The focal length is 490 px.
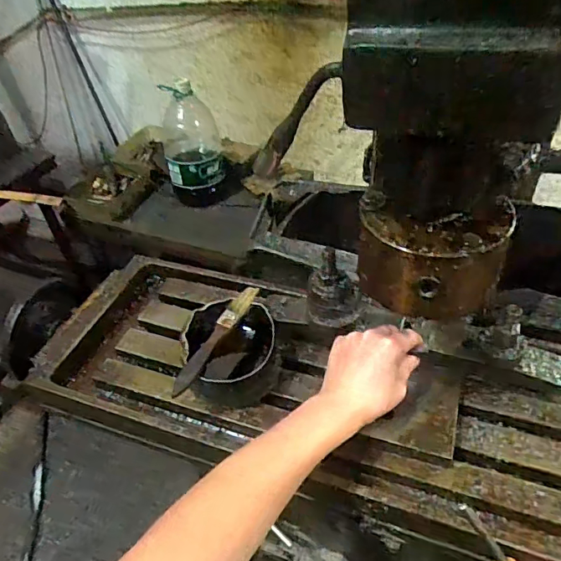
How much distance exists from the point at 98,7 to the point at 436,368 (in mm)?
1966

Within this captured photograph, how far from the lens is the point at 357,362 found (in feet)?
1.440

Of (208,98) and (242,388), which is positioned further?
(208,98)

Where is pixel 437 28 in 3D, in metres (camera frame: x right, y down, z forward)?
(0.085, -0.137, 0.266)

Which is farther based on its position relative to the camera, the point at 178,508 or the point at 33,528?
the point at 33,528

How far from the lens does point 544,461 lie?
452mm

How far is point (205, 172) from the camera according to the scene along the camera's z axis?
154.4 centimetres

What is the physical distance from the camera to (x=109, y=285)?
689 millimetres

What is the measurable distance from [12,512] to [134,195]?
102.4cm

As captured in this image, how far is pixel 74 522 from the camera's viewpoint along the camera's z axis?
139.3 cm

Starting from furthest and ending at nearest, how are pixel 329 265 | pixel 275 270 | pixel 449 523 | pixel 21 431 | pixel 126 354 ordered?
pixel 21 431, pixel 275 270, pixel 126 354, pixel 329 265, pixel 449 523

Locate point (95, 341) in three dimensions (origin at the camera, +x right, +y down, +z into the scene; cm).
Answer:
(-24.0, 7.9, 63.5)

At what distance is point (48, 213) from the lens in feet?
5.241

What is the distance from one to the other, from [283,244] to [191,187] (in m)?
0.930

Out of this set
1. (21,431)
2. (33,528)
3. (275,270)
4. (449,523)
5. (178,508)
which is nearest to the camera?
(178,508)

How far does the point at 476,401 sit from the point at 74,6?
79.90 inches

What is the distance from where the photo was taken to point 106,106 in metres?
2.053

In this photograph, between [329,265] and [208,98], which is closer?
[329,265]

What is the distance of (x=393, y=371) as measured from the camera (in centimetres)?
43.8

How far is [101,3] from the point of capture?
1840 millimetres

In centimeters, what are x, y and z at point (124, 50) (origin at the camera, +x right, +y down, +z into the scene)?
(-63.1, -92.9, 197.3)

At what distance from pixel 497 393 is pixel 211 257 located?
1.212 m

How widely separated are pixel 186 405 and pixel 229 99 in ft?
4.935
